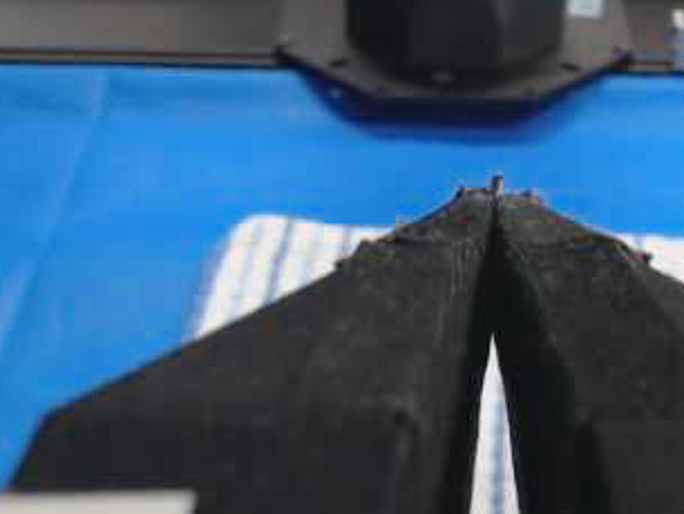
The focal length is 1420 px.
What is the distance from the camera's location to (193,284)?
0.65 m

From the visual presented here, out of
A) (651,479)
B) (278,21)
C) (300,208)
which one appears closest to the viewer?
(651,479)

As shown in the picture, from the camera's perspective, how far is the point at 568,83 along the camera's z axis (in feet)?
2.52

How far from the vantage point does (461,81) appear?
2.512ft

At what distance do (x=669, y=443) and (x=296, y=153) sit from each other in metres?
0.67

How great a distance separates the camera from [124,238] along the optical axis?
2.244ft

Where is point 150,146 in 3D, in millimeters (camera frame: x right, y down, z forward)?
(-100, -58, 756)

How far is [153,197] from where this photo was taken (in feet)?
2.34

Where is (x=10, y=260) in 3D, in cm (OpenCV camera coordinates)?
(-15.3, 0.1, 67.2)

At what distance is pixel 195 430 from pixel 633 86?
0.75 m

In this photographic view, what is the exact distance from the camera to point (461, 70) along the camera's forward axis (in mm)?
764

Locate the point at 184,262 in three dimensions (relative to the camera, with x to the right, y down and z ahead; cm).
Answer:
(-7.3, 0.2, 66.6)

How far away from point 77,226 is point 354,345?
1.999ft

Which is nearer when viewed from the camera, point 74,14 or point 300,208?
point 300,208

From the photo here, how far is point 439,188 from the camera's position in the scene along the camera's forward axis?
0.71 meters

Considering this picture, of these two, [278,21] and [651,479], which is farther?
[278,21]

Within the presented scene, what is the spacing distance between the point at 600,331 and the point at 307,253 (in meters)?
0.54

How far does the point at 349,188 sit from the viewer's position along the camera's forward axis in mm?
716

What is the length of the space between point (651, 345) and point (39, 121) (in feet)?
2.33

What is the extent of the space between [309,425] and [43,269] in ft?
1.96

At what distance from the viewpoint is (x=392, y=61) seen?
0.77 m

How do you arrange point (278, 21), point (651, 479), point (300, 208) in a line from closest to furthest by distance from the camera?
point (651, 479) < point (300, 208) < point (278, 21)
